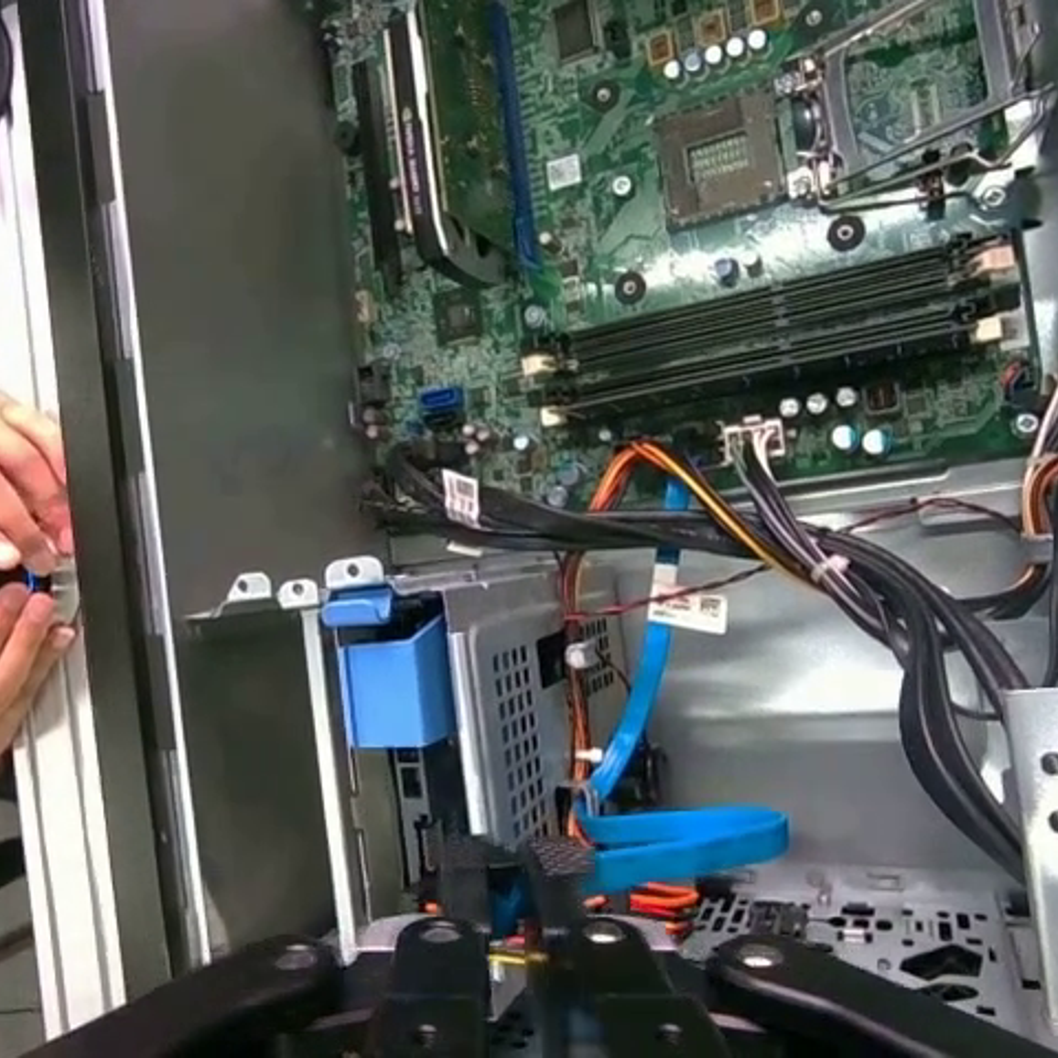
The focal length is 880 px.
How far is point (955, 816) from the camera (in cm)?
19.2
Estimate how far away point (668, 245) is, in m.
0.322
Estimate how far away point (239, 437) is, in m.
0.290
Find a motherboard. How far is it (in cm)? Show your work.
Pixel: (697, 225)
Edges: (356, 258), (1025, 220)
Size in the image = sqrt((1025 - 356)^2 + (258 - 220)^2) = 670 px
Real size ≈ 24.9 cm
Distance = focal length * real size / size in the image = 880 * 24.9 / 670 = 32.7 cm
